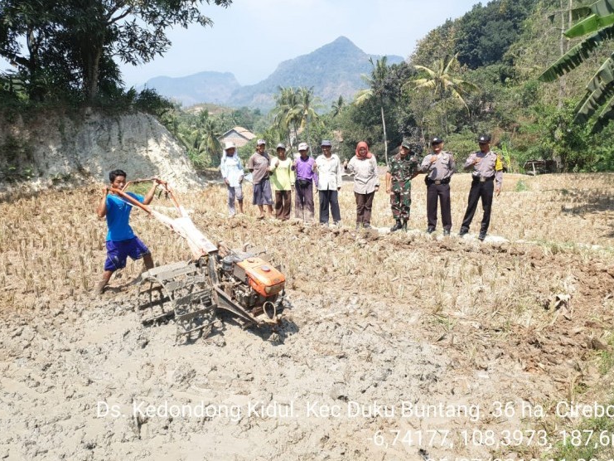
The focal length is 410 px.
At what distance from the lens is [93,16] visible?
1165 centimetres

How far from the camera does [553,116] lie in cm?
1658

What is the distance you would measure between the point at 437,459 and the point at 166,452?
2.03m

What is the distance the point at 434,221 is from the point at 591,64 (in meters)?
21.8

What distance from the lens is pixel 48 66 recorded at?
13095 millimetres

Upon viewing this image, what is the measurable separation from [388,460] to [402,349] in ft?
4.32

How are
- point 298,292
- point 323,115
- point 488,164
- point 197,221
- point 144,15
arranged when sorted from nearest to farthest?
1. point 298,292
2. point 488,164
3. point 197,221
4. point 144,15
5. point 323,115

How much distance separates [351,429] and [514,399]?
1.47 m

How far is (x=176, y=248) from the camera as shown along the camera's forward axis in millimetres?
6953

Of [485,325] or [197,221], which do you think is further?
[197,221]

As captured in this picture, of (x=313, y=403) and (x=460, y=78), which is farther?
(x=460, y=78)

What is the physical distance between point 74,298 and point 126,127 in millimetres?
10147

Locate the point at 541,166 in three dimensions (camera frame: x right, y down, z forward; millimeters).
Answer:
(12556, -3441, 21959)

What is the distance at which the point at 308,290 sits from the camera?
5.43 m

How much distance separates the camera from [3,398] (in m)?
3.58

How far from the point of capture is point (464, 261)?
5.98 m

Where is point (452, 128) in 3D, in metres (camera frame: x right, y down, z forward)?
(12.83, -8.99, 36.17)

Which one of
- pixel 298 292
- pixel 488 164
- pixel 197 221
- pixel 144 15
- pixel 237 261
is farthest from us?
pixel 144 15

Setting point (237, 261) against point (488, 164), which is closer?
point (237, 261)

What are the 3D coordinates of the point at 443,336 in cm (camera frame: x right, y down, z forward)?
(146, 113, 436)

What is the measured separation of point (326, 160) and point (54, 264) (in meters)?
4.94

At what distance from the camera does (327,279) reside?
5772 millimetres

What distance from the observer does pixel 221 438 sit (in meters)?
3.15
